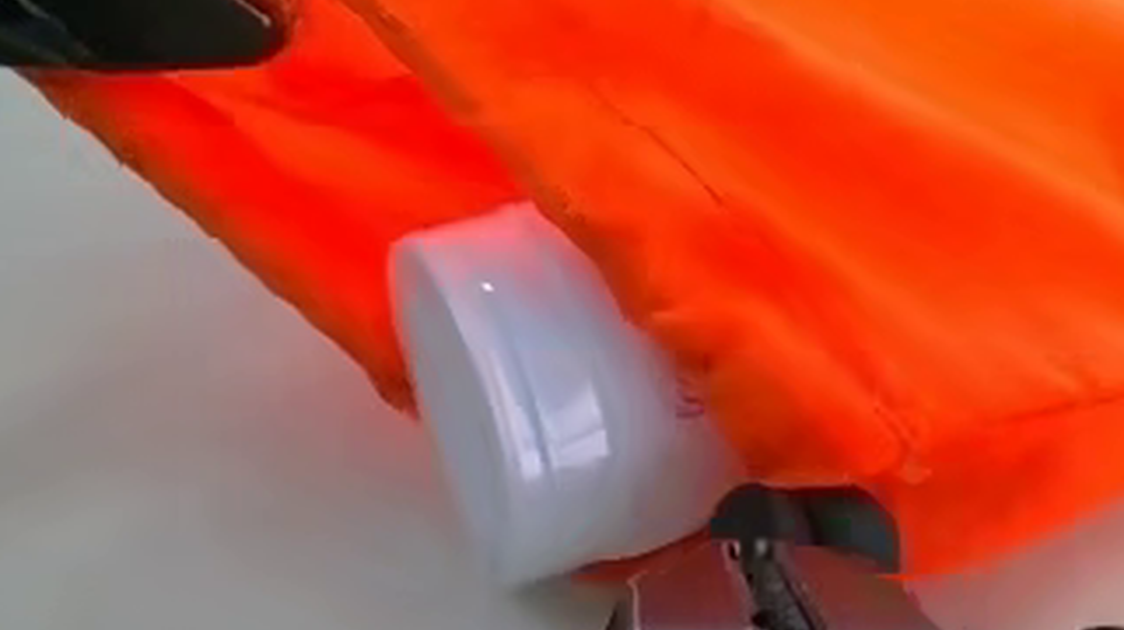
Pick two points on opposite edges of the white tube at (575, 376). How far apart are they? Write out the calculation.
Physical size ≈ 2.5 cm
Edge pixels: (436, 433), (653, 345)
Size in pixels = √((653 - 436)² + (433 - 345)²) = 234 px
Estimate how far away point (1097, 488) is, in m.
0.161
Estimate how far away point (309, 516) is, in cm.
17.1
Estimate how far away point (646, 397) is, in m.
0.135
